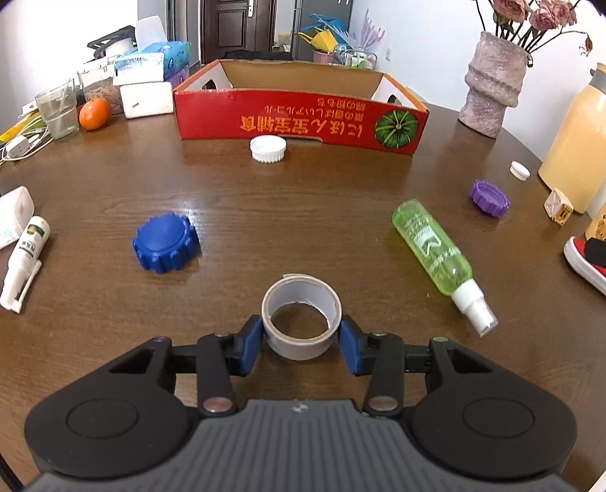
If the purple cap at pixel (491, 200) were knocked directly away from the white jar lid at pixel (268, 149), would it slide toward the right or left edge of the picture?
right

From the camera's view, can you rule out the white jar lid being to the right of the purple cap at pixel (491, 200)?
yes

